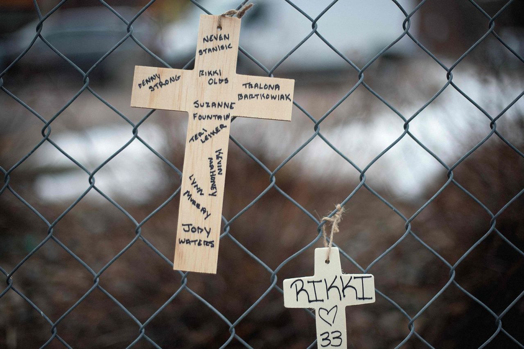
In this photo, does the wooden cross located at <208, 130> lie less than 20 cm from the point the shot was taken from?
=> no
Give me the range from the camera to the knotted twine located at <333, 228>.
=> Maybe 46.0 cm.
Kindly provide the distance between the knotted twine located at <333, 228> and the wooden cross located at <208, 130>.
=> That's roughly 12.0 cm.
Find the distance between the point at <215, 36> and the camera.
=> I'd say 47.3 cm.
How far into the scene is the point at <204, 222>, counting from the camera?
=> The depth is 46.7 cm.
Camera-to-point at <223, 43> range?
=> It's 47.2 cm away.
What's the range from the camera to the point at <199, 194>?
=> 46.8 cm.
